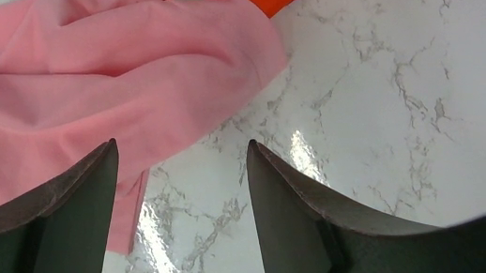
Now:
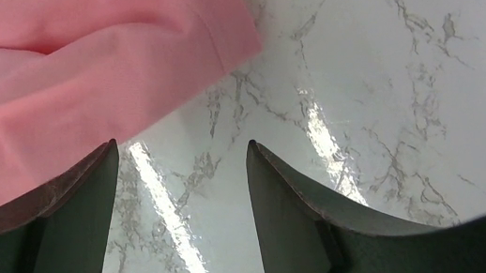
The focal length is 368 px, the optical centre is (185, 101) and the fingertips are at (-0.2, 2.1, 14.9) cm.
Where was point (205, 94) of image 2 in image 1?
[237, 148]
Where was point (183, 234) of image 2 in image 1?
[209, 269]
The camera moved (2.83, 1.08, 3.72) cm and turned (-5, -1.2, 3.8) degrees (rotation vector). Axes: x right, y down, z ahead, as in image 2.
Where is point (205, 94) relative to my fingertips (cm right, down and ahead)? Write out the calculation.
Match in image 1: (237, 148)
Lens distortion: small
Corrected for the turn = (237, 148) rotated by (5, 1.2, -3.8) degrees = (246, 112)
Shift in x = 246 - 205 = 41 px
Pixels from centre = 246 - 185 = 61 px
Depth = (focal length * move right - pixels from centre * move ahead) / shift = (368 * 2.83 - 61 * 3.72) / 41 = (1041.44 - 226.92) / 41 = 814.52 / 41 = 19.9 cm
Right of the camera = (x - centre x) * depth / focal length = (205 - 185) * 19.9 / 368 = 1.1 cm
Down from the camera = (y - centre y) * depth / focal length = (94 - 101) * 19.9 / 368 = -0.4 cm
Offset = (right, down, depth) - fingertips = (1.1, -0.4, 19.9) - (-0.2, 2.1, 14.9) = (1.3, -2.5, 5.0) cm
Would closing now pinch that exact spot? no
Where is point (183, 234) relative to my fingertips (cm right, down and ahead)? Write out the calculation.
Match in image 1: (209, 269)
Lens distortion: small
Corrected for the turn = (209, 269) rotated by (5, 1.2, -3.8) degrees = (225, 230)
Shift in x = 225 - 183 = 42 px
Pixels from centre = 225 - 185 = 40 px
Depth = (focal length * move right - pixels from centre * move ahead) / shift = (368 * 2.83 - 40 * 3.72) / 42 = (1041.44 - 148.8) / 42 = 892.64 / 42 = 21.3 cm
Right of the camera = (x - centre x) * depth / focal length = (183 - 185) * 21.3 / 368 = -0.1 cm
Down from the camera = (y - centre y) * depth / focal length = (234 - 101) * 21.3 / 368 = 7.7 cm
Offset = (right, down, depth) - fingertips = (-0.1, 7.7, 21.3) - (-0.2, 2.1, 14.9) = (0.1, 5.6, 6.4) cm
Would closing now pinch that exact spot? no
